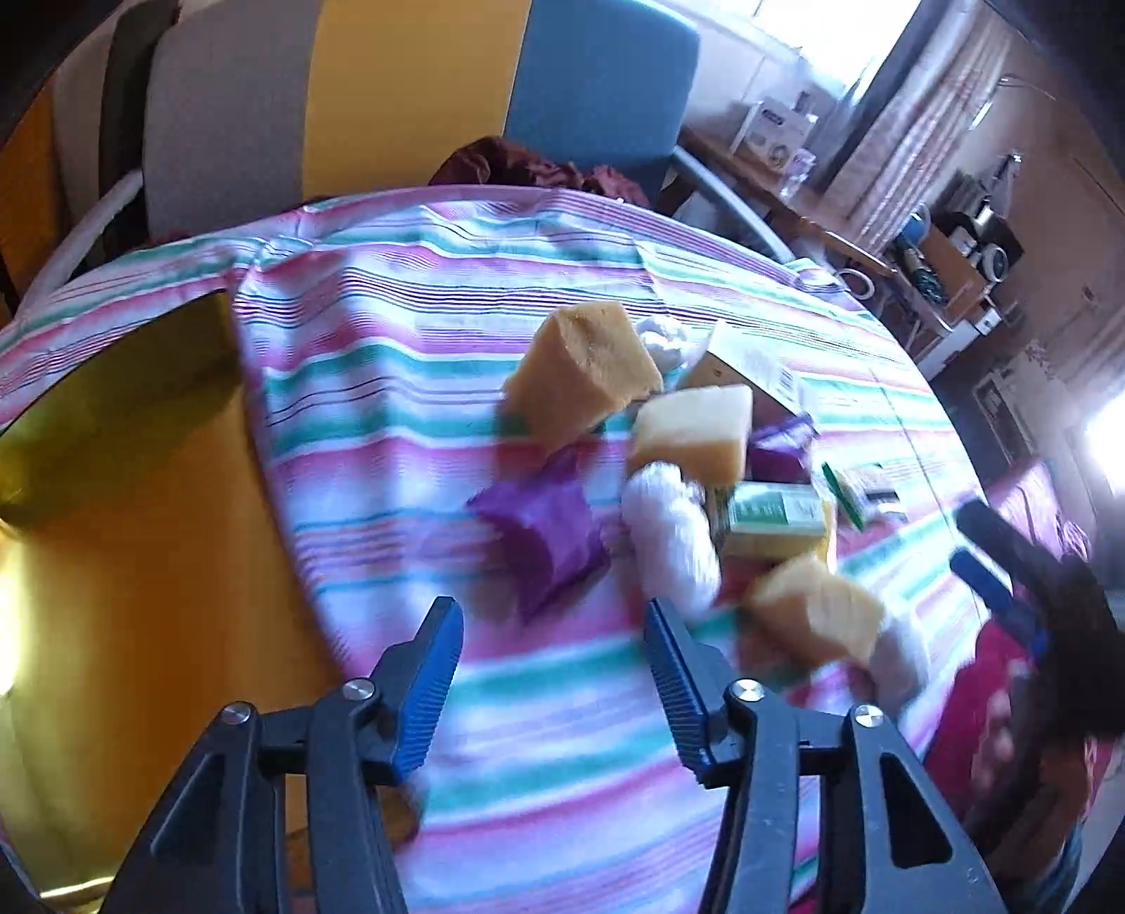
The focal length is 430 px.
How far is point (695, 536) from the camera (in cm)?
19.6
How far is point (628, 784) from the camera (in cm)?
16.3
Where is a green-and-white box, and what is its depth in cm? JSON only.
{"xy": [773, 512], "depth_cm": 21.4}
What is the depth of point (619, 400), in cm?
19.0
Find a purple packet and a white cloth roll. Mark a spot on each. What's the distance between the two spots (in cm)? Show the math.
Purple packet: pixel (542, 531), depth: about 17.9 cm
White cloth roll: pixel (672, 531), depth: about 19.7 cm
Difference in the image plane: about 6.0 cm
Depth difference = 19.7 - 17.9 = 1.8 cm
Distance = sqrt(difference in the image plane^2 + depth difference^2) = sqrt(6.0^2 + 1.8^2) = 6.3 cm
